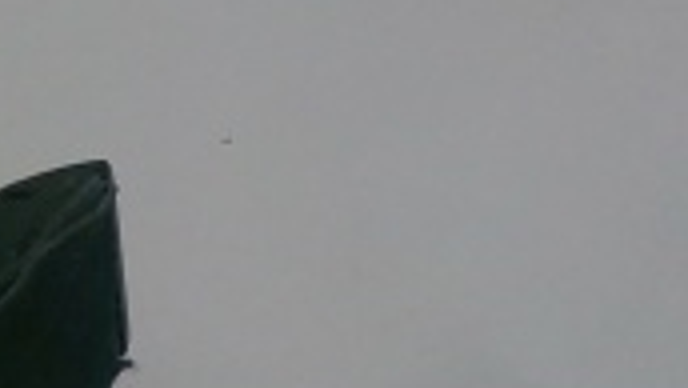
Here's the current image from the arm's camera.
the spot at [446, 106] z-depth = 28.3 centimeters.
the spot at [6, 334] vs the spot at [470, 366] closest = The spot at [6, 334].
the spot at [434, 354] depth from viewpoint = 20.1 centimeters.
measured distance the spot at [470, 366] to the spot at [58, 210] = 13.3 centimeters.
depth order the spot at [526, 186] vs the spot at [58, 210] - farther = The spot at [526, 186].
